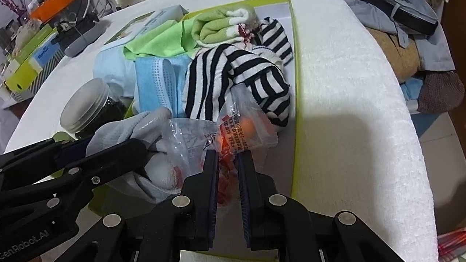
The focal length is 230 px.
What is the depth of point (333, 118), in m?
0.163
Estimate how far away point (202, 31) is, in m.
0.187
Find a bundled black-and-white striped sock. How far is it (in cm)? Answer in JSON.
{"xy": [226, 65], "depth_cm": 14.8}
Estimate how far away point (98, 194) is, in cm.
15.4
